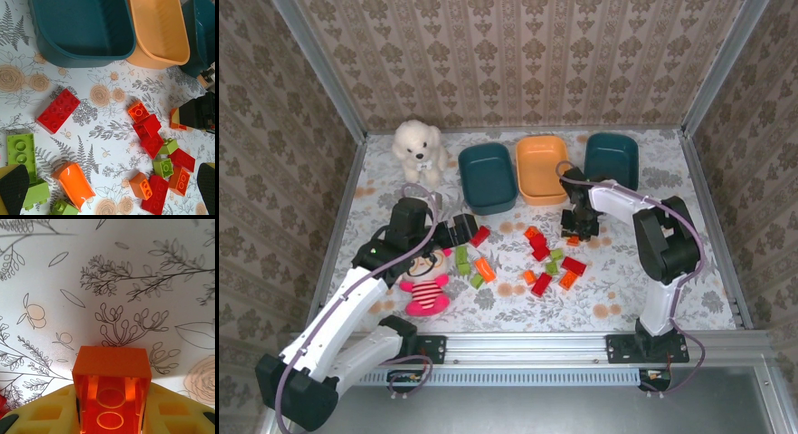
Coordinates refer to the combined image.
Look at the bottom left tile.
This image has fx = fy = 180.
Prompt: Give me the range from the camera to the orange brick seen at (x=112, y=364).
Response: 80 millimeters

Prompt: Give me the range from the camera to point (x=124, y=288).
Response: 80 millimeters

Prompt: Give me the range from the camera to point (x=66, y=307).
Response: 87 millimeters

